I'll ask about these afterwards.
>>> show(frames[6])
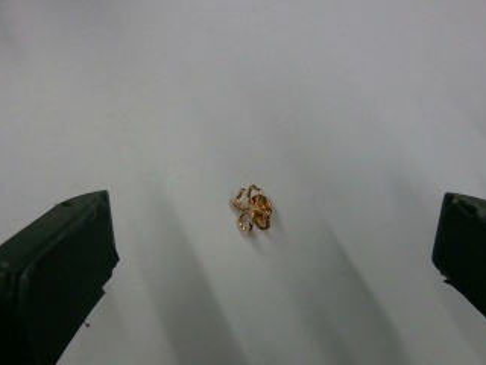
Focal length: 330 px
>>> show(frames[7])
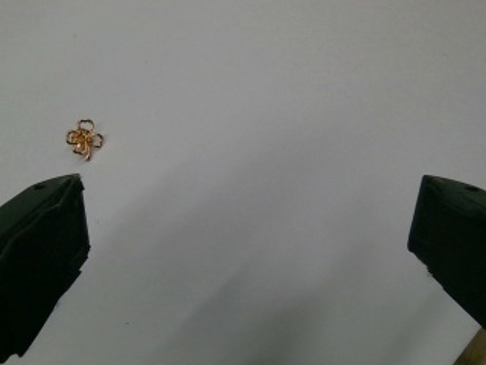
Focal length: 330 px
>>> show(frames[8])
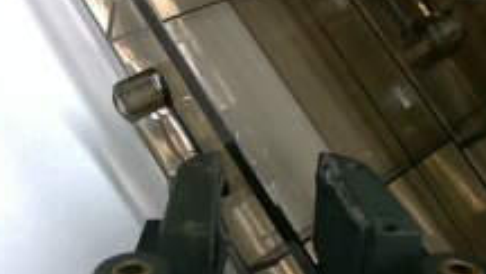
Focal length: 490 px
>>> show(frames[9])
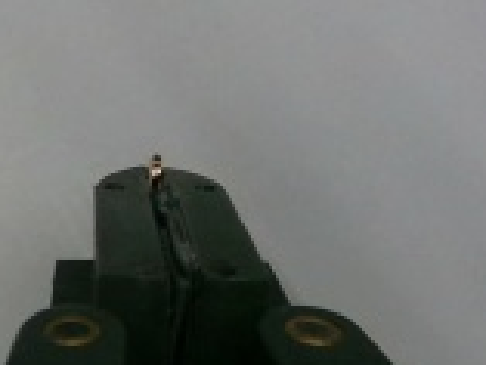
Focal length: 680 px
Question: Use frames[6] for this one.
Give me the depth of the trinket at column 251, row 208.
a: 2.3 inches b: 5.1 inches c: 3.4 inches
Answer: b

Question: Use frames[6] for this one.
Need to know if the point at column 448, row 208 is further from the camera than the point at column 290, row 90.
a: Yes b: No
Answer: b

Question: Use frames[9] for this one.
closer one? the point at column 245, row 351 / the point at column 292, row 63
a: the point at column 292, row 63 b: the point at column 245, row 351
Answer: b

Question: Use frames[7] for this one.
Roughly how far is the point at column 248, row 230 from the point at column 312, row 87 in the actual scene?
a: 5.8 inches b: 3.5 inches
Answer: b

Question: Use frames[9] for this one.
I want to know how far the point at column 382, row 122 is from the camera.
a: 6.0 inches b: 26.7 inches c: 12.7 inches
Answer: a

